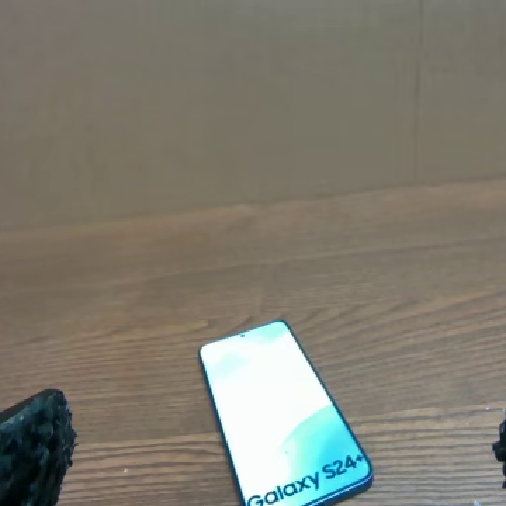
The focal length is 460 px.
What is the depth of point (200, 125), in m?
0.579
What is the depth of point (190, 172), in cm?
60.6
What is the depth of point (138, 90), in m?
0.557
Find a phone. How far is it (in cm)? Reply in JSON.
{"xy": [301, 464], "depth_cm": 26.3}
